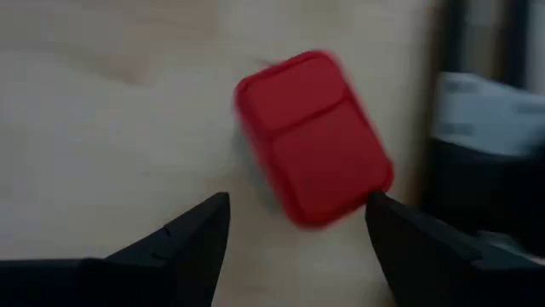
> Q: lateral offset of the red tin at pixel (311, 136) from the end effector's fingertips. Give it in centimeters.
Compared with the fingertips, the red tin at pixel (311, 136) sits off to the side by 0.5 cm right.
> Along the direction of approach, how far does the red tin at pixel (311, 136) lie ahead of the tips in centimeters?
The along-axis distance from the fingertips to the red tin at pixel (311, 136) works out to 1.5 cm.
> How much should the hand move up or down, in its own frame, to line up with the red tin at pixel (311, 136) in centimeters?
In the end effector's frame, the red tin at pixel (311, 136)'s up/down displacement from the approach line is 2.2 cm up.
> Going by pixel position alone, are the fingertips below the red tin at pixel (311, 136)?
Yes.
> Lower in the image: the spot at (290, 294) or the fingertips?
The spot at (290, 294) is lower in the image.
